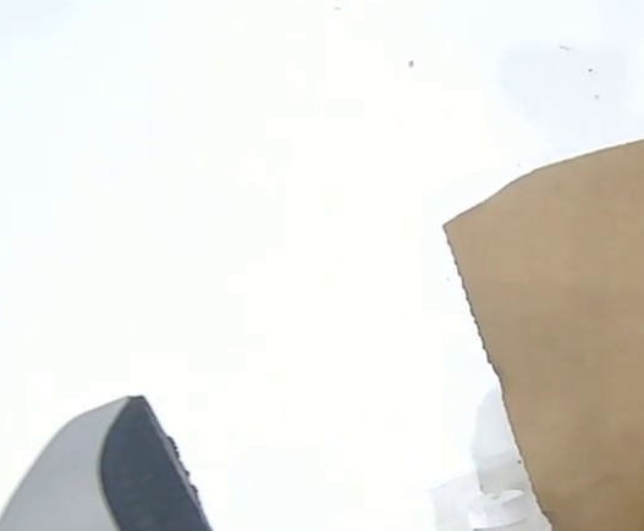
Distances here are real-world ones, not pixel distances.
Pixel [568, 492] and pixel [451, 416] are 19 cm apart.
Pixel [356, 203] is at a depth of 34 cm.
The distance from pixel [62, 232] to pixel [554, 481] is 36 cm.
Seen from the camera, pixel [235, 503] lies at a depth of 34 cm.
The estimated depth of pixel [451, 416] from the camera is 31 cm.
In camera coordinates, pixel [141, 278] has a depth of 38 cm.
